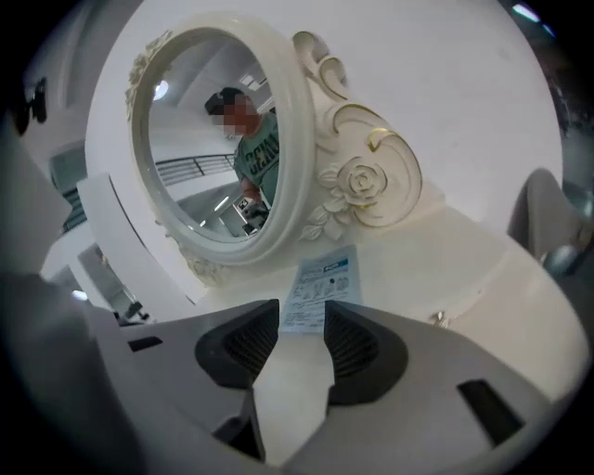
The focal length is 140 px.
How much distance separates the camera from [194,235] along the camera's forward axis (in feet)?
1.156

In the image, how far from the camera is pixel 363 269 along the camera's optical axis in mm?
185

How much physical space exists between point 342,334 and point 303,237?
0.189 meters

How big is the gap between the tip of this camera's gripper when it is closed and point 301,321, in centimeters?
8.6

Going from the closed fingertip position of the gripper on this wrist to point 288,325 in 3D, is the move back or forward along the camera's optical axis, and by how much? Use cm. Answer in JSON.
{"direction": "forward", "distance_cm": 6.5}

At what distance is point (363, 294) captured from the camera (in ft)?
0.500

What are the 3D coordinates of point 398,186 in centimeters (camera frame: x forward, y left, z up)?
(16.6, -13.9, 6.7)

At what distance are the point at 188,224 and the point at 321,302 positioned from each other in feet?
1.414

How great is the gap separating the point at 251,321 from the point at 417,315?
0.147 m

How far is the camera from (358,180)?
0.551 feet

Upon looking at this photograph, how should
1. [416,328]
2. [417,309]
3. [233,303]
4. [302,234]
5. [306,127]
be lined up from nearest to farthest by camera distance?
1. [416,328]
2. [417,309]
3. [306,127]
4. [302,234]
5. [233,303]

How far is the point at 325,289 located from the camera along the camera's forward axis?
7.33 inches

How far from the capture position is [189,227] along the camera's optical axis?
1.180 feet

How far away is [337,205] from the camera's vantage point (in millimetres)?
208

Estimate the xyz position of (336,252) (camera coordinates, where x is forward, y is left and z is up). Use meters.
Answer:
(0.247, -0.068, -0.034)

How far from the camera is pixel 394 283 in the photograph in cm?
14.1

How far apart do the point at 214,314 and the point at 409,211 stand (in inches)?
10.00

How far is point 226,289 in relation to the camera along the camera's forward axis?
39.3 cm

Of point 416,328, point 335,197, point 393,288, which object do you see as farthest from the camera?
point 335,197

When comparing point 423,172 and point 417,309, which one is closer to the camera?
point 417,309

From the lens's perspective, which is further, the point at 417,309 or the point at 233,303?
the point at 233,303

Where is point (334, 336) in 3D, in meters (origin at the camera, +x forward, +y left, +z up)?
(0.080, -0.024, -0.069)

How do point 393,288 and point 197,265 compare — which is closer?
point 393,288

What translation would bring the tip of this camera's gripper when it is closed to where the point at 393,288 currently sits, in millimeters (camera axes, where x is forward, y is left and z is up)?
(31, -115, -9)

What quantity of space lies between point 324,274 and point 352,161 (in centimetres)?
17.0

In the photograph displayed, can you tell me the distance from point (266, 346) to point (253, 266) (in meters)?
0.266

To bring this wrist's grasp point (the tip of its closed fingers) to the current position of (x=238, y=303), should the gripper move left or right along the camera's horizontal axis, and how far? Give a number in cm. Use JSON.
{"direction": "left", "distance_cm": 13.2}
